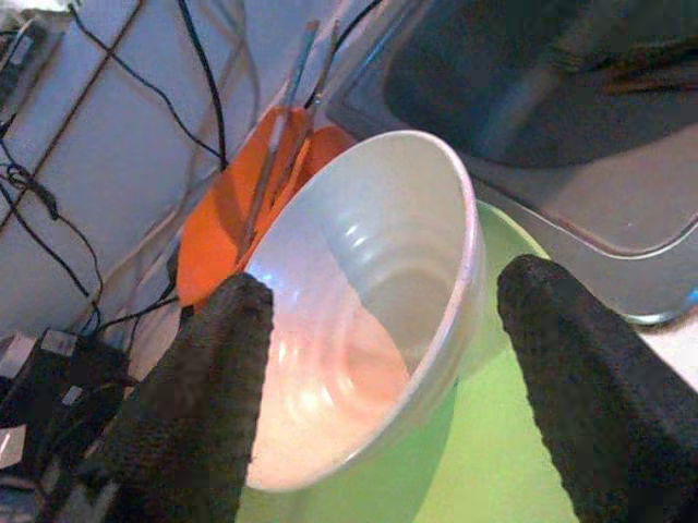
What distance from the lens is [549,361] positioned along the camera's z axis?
3.15 inches

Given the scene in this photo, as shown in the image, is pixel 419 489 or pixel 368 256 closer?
pixel 419 489

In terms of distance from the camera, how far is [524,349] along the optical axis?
0.090 meters

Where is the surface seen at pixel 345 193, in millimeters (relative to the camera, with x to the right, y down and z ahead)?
(-3, -37, 235)

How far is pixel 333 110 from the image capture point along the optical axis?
0.489 m

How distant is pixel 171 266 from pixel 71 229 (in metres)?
0.121

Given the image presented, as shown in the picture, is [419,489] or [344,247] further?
[344,247]

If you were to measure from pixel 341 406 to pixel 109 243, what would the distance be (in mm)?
455

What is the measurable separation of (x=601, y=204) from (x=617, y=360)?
0.166 meters

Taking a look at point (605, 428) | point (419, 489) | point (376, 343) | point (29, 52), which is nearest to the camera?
point (605, 428)

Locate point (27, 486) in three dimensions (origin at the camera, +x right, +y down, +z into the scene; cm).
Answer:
(-36.9, 25.4, 50.1)

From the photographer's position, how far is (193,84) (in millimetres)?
487

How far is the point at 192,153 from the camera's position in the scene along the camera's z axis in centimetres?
51.8

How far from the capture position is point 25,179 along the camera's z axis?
0.439 m

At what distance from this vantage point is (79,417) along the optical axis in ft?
1.693

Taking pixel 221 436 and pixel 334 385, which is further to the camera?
pixel 334 385

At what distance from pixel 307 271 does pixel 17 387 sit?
0.451 meters

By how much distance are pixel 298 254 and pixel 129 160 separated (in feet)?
1.173

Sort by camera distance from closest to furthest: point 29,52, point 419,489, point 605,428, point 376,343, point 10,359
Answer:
point 605,428 → point 419,489 → point 376,343 → point 29,52 → point 10,359

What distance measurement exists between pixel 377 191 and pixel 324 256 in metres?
0.052

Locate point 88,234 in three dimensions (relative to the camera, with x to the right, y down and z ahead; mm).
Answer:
(-320, -35, 535)

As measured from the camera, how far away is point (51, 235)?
20.50 inches

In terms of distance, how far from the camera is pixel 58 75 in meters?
0.439
